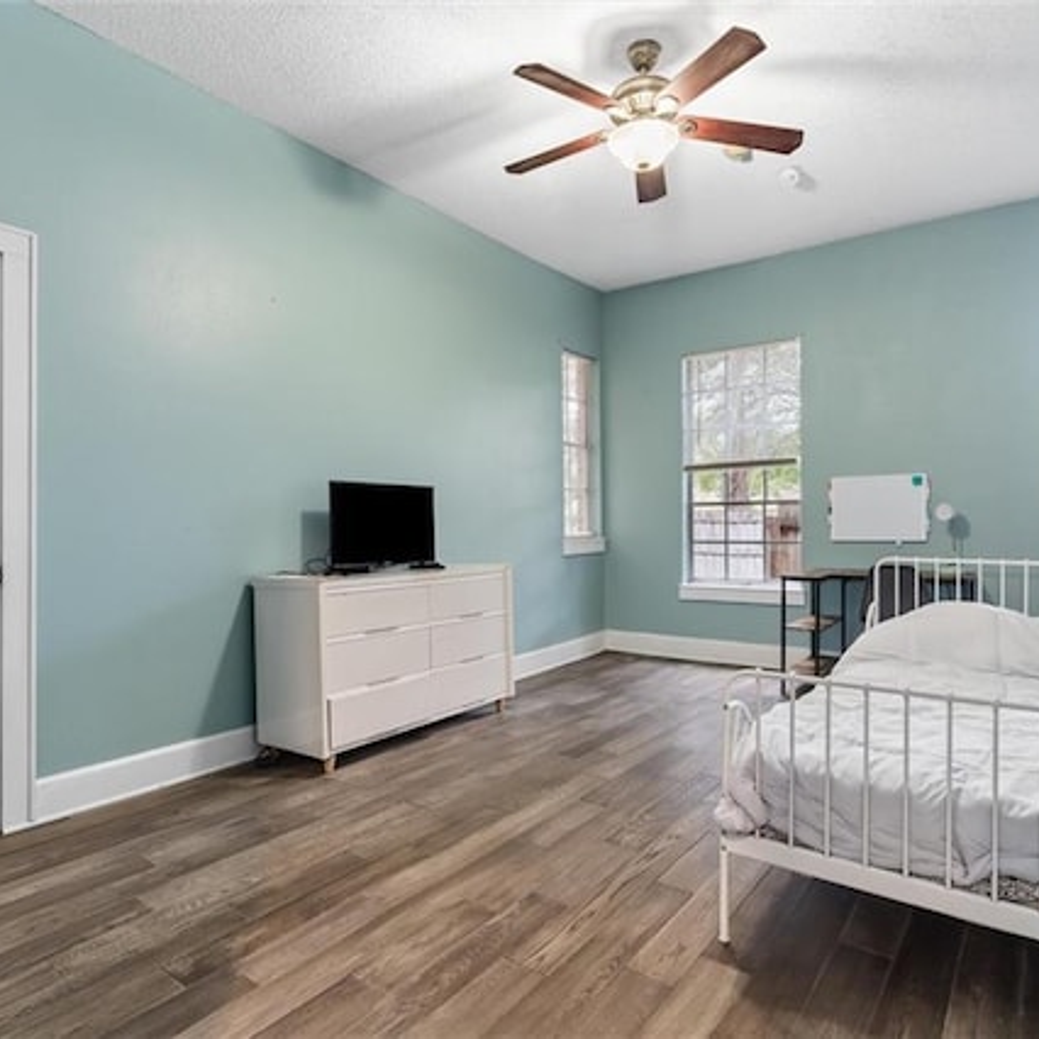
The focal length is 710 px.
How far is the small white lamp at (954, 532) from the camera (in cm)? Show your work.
Edge pixels: (938, 502), (964, 552)
True size ≈ 35.1 cm
Apparent size = √((964 − 938)² + (552 − 502)²) = 56 px
Depth = focal length × true size ÷ apparent size = 710 × 35.1 ÷ 56 = 445.0 cm
